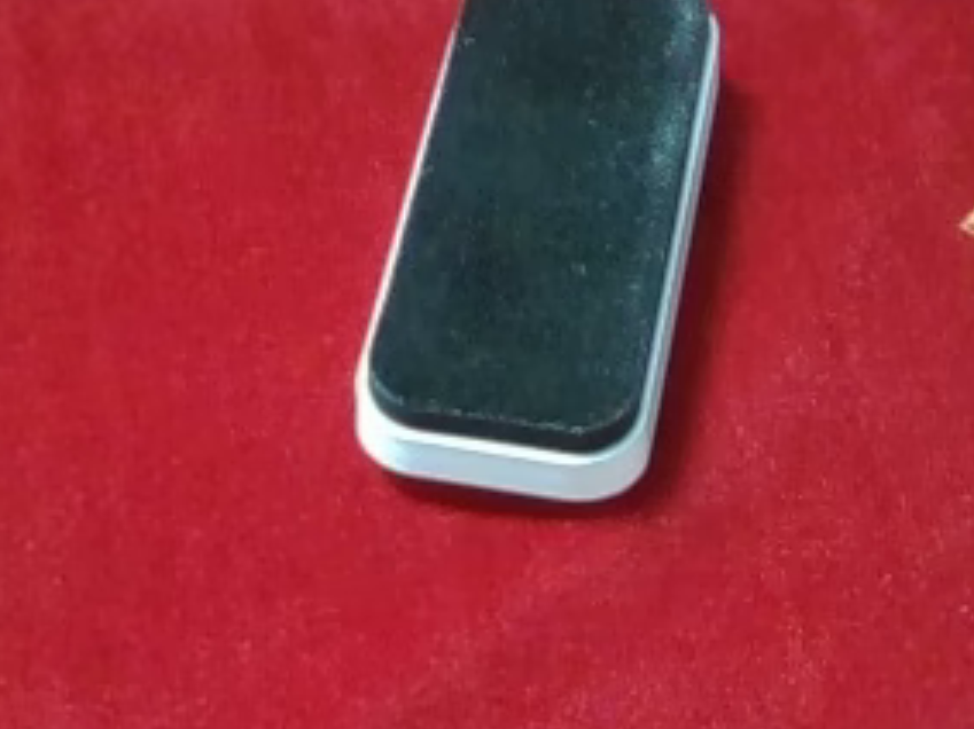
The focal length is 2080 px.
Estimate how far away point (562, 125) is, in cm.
43.7
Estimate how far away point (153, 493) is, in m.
0.428
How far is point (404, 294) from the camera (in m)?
0.414
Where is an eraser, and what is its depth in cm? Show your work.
Pixel: (542, 225)
Endpoints: (404, 200), (686, 250)
Size in the image = √((686 − 404)² + (250 − 200)²) = 286 px
True size ≈ 5.8 cm
Distance from the camera = focal length × true size / size in the image = 2080 × 5.8 / 286 = 42.2 cm
